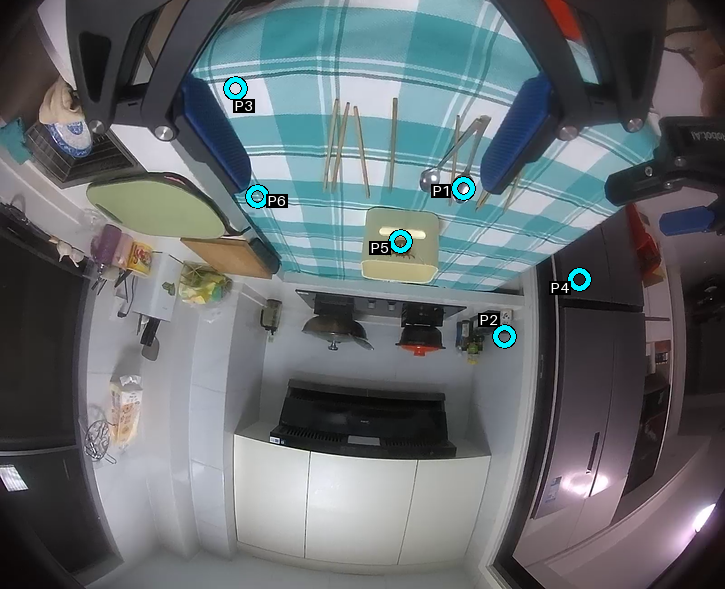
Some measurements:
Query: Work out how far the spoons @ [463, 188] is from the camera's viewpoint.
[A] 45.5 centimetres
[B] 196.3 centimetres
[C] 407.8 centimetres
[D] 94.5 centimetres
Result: [A]
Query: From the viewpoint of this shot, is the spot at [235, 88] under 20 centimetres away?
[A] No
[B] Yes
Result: [A]
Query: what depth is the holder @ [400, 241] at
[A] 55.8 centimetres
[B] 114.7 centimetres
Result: [A]
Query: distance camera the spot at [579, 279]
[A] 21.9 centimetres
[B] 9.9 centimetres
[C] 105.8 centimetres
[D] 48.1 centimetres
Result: [C]
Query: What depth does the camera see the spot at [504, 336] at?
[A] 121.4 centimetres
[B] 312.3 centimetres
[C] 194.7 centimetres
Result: [A]
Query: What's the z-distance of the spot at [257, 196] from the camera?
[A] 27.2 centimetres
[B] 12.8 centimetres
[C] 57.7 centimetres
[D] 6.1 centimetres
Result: [C]
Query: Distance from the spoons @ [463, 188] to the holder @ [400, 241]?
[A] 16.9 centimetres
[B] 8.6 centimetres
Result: [A]
